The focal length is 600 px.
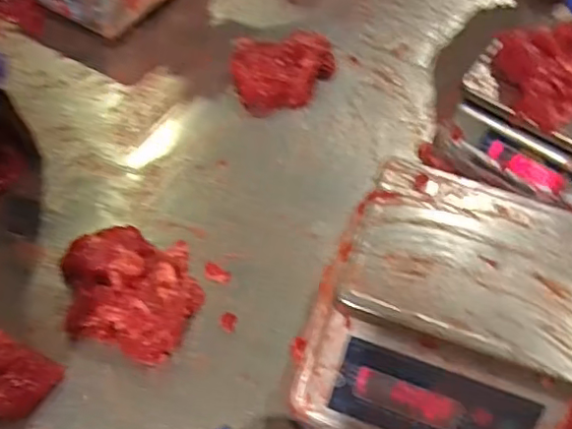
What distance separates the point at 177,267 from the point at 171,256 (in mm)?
14

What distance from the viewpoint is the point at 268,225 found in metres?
0.70

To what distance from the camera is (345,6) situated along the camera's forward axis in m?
0.94

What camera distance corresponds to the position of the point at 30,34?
0.88 meters

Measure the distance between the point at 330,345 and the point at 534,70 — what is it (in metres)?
0.39

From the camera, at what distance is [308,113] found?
0.81 metres

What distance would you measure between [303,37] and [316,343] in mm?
456

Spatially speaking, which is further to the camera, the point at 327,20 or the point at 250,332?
the point at 327,20

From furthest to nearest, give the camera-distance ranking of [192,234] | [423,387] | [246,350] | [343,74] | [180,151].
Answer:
[343,74] > [180,151] > [192,234] > [246,350] > [423,387]

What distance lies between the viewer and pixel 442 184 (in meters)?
0.56

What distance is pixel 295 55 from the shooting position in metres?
0.80

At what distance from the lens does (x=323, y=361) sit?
515 mm

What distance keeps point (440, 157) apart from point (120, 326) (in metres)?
0.42

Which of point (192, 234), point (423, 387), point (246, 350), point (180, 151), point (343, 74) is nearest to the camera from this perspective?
point (423, 387)

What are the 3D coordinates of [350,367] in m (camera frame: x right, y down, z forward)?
(0.055, 0.129, 0.505)

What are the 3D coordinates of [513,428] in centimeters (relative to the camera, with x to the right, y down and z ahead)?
(18.5, 17.5, 48.5)

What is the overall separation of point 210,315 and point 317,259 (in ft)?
0.44

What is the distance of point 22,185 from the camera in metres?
0.69

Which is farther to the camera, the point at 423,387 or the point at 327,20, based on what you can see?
the point at 327,20

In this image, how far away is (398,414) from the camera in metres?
0.50

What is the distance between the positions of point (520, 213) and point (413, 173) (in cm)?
10.2

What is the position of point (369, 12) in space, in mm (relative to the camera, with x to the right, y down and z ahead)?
(131, -316, 936)

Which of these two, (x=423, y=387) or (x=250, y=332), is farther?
(x=250, y=332)
